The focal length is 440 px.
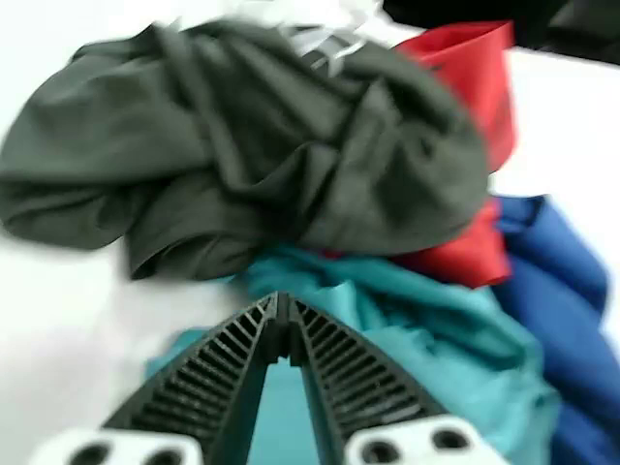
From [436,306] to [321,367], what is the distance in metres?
0.099

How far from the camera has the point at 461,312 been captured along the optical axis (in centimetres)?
17.6

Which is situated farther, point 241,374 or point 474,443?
point 241,374

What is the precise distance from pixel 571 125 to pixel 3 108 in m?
0.453

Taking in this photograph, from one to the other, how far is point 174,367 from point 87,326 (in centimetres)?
12.9

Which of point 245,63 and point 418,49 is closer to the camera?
point 245,63

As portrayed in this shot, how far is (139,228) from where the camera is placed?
21.8cm

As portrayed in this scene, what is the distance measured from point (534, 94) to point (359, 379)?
427mm

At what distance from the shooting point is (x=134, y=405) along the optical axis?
8.3cm

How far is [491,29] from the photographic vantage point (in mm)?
237

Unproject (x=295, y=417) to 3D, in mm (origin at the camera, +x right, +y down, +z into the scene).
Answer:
(-5, 67, 160)

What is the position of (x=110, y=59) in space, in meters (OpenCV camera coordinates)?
(-0.115, -0.100, 0.254)

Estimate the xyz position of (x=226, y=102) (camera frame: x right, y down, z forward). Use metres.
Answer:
(-0.041, -0.063, 0.213)

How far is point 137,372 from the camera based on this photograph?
194 millimetres

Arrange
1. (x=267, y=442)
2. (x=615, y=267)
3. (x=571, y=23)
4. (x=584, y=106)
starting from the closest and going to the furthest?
(x=267, y=442), (x=615, y=267), (x=584, y=106), (x=571, y=23)

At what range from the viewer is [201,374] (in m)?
0.095

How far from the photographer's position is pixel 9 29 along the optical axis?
307 millimetres

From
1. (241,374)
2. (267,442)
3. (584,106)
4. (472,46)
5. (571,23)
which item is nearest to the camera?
(241,374)

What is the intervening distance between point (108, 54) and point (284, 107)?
13.2 cm

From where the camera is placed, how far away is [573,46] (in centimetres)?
188.7

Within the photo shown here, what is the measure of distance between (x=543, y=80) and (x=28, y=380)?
0.493 meters

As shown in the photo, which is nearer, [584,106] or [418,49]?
[418,49]

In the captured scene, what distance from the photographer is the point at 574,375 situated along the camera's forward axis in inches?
7.60
